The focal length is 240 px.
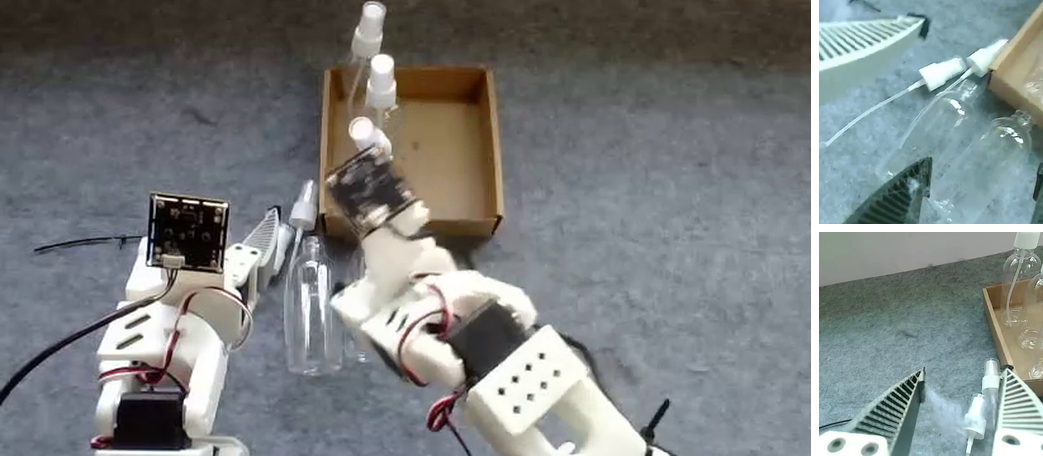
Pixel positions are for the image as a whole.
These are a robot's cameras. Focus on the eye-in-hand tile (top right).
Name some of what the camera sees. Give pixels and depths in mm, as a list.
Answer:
- capless bottle [994,146]: 217 mm

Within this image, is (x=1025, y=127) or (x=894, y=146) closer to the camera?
(x=1025, y=127)

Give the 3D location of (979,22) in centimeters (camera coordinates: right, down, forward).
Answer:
(5.1, -9.4, 25.6)

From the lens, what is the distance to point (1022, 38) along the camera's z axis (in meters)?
0.20

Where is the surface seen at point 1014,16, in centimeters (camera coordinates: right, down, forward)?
(8.8, -10.0, 25.3)

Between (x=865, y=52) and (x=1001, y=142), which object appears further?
(x=1001, y=142)

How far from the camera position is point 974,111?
0.23m

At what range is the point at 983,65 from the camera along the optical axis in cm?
22.0

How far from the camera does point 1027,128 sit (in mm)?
201

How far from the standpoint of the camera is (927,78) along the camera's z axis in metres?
0.22

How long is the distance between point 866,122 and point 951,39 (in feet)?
0.39

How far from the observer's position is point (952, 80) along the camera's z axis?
0.24 metres

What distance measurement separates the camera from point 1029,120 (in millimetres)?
200

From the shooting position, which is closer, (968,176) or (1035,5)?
(968,176)

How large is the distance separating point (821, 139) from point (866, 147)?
4.4 centimetres

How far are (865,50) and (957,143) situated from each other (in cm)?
14.6

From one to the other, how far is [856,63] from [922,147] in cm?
14.4

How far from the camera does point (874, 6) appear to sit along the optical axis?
278 millimetres
